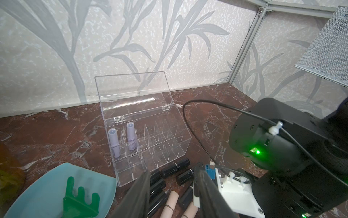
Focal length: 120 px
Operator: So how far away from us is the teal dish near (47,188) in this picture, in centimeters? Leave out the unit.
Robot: 23
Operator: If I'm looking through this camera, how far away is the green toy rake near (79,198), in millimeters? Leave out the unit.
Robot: 222
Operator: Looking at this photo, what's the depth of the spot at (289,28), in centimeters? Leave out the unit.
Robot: 55
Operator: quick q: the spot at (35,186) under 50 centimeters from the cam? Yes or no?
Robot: yes
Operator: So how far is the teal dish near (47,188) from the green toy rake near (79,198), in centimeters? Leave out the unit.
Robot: 7
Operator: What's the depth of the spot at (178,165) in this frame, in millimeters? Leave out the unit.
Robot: 296
